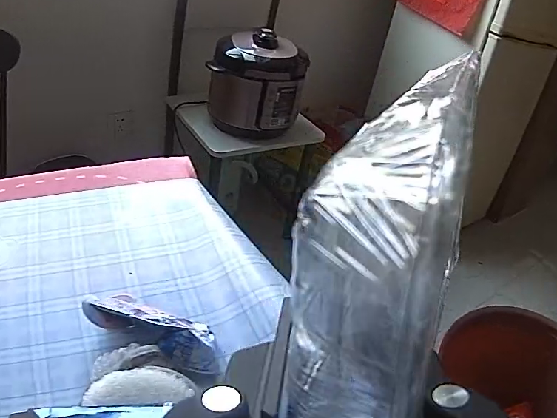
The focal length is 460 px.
Q: In the OpenGL convention, where the camera looks down the negative z axis, which object has a z value nearer to zero, the blue wrapper or the pressure cooker?
A: the blue wrapper
Q: If the items were listed from top to bottom as they appear in the image, would the pressure cooker come after the blue wrapper?
A: no
Q: Once the picture is rotated 180 degrees, which would have the larger top-origin y pixel value, the blue wrapper or the pressure cooker?
A: the pressure cooker
Q: Of the statements the pressure cooker is nearer or the blue wrapper is nearer, regarding closeness to the lens, which one is an error?
A: the pressure cooker is nearer
Q: Pushing the blue wrapper rightward: does that bring it nearer the image centre?
A: yes
Q: Suppose the right side of the image were blacked out. Would the blue wrapper be hidden?
A: no
